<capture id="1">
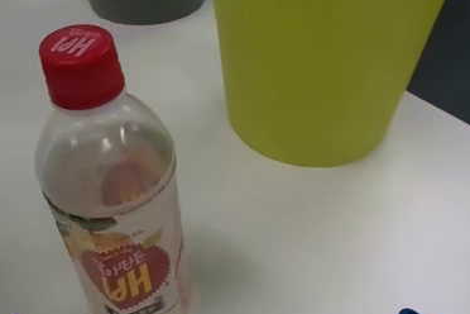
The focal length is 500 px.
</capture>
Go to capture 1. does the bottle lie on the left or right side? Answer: Left
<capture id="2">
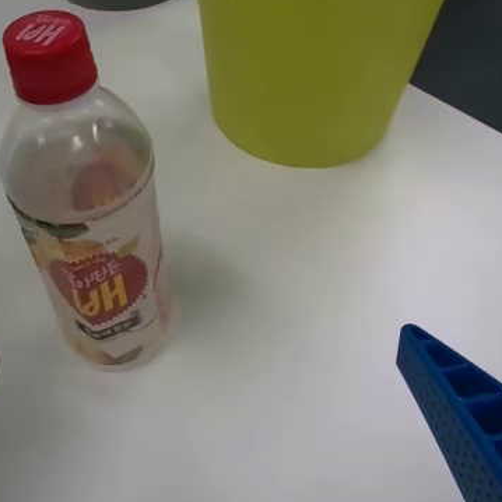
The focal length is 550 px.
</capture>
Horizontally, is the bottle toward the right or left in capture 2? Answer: Left
